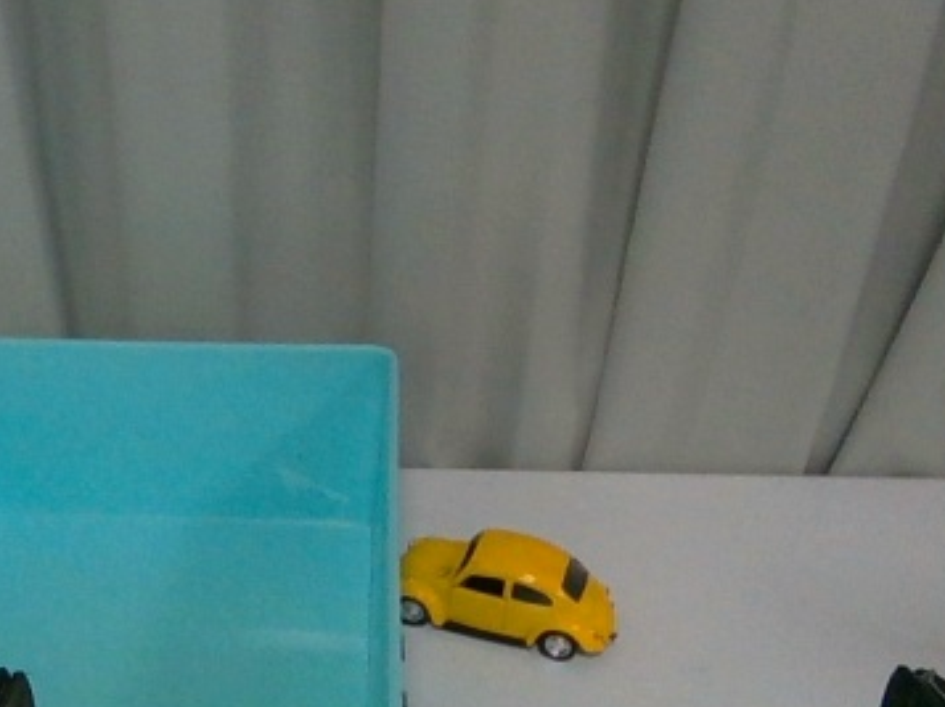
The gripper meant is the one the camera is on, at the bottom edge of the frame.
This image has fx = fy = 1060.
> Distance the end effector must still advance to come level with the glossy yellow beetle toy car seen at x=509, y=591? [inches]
~11.9 inches
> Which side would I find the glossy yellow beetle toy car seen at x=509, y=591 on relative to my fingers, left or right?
Right
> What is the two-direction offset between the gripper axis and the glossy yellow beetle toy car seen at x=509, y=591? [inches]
2.5 inches to the right / 8.7 inches down
